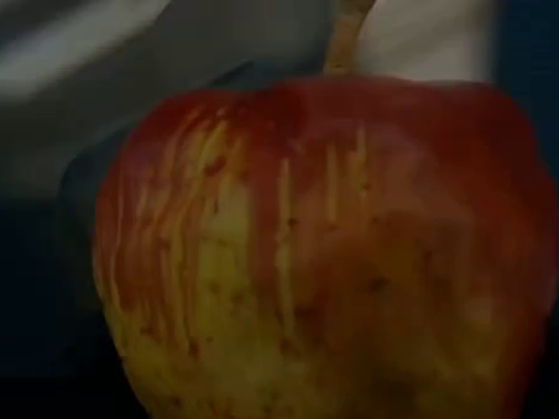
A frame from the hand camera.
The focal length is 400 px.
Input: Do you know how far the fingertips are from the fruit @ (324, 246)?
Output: 5.6 centimetres.
